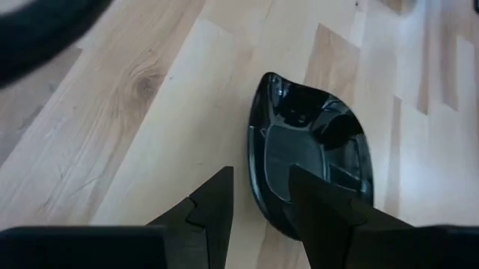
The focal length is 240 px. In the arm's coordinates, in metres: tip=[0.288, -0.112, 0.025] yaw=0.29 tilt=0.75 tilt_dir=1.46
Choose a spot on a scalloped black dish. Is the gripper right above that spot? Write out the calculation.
Scalloped black dish: pixel (304, 130)
Where the gripper would land: (253, 182)
Error right in the picture ≈ 0.042 m
Error up in the picture ≈ 0.037 m
Picture right, in the arm's axes = (cos(yaw), sin(yaw)) = (cos(0.29), sin(0.29)) = (0.958, 0.286)
Picture up, in the arm's axes = (-sin(yaw), cos(yaw)) = (-0.286, 0.958)
Move = error right × picture right + error up × picture up = 0.042 × (0.958, 0.286) + 0.037 × (-0.286, 0.958) = (0.030, 0.047) m
New position = tip + move = (0.288, -0.112) + (0.030, 0.047) = (0.318, -0.065) m
Length of the move = √(0.030² + 0.047²) = 0.056 m
Lined up (within 0.02 m)? 0.056 ≥ 0.02, so no
